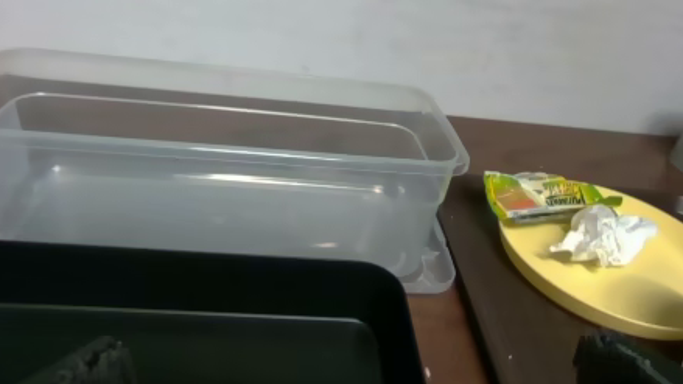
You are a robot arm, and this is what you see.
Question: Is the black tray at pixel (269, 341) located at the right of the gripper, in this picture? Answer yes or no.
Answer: no

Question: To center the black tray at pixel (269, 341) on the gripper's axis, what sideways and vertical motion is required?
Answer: left: 0.048 meters and down: 0.146 meters

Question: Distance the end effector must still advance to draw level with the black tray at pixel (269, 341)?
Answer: 0.158 meters

